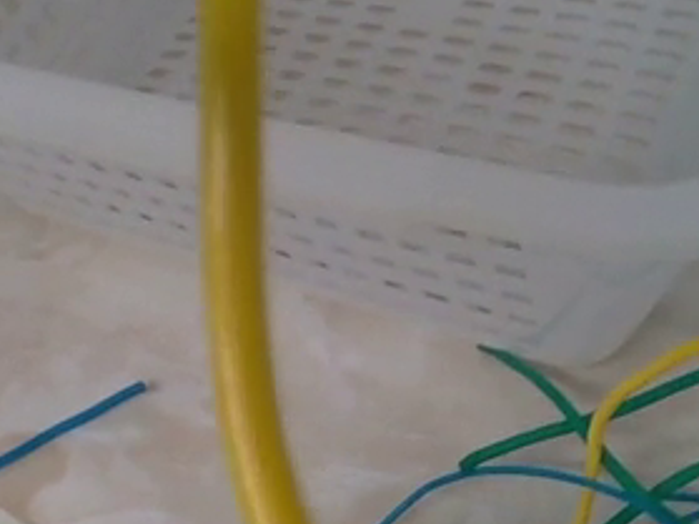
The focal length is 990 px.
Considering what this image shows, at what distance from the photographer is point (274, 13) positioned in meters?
0.354

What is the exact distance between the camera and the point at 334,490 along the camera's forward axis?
24.3cm

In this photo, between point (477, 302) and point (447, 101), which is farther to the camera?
point (447, 101)

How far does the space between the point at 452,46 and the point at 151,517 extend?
0.589 feet

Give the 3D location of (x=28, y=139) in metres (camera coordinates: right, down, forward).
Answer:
(-0.063, -0.024, 0.189)

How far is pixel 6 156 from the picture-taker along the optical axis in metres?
0.257

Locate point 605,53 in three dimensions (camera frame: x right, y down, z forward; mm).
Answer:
(78, -64, 316)

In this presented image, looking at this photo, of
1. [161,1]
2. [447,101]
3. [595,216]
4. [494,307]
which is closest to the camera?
[595,216]

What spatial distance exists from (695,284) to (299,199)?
5.54 inches

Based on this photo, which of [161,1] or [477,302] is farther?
[161,1]

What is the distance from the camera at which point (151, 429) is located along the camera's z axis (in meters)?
0.262

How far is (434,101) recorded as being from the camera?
0.317m

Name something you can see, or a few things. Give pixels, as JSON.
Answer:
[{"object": "yellow strand", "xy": [229, 86]}]

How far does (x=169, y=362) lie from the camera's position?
0.275m

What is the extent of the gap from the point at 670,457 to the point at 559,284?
2.45 inches

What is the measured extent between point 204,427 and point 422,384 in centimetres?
5.9

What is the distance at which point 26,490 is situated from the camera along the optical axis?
0.255 m

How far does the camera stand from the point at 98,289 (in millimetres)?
296
